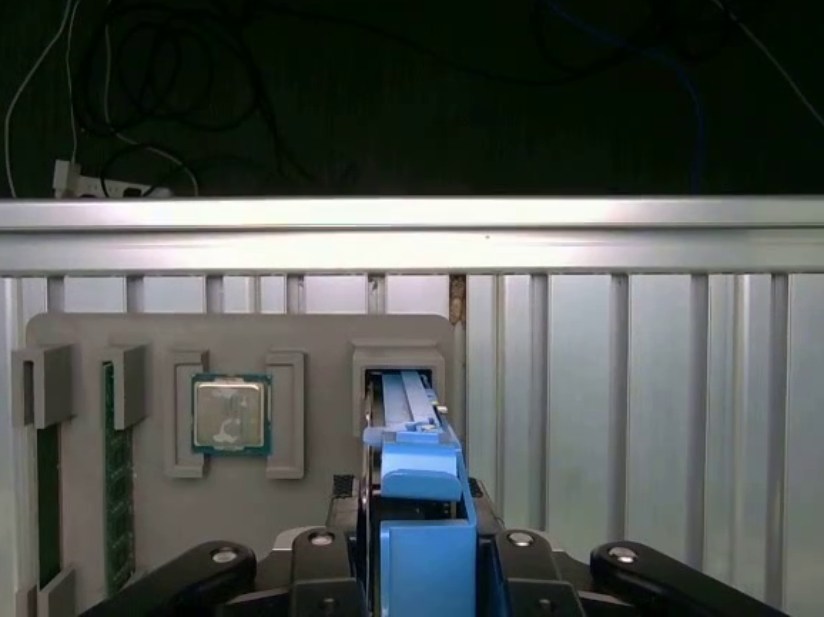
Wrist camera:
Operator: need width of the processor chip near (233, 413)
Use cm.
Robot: 3.6 centimetres.
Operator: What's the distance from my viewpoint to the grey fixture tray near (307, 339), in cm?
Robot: 27.1 centimetres.
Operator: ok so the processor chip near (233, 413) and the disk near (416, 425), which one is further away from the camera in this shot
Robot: The processor chip.
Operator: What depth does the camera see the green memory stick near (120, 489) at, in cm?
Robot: 26.0 centimetres.
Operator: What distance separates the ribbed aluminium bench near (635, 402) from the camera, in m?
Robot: 0.280 metres.
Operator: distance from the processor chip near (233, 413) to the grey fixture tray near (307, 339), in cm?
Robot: 4.8 centimetres.
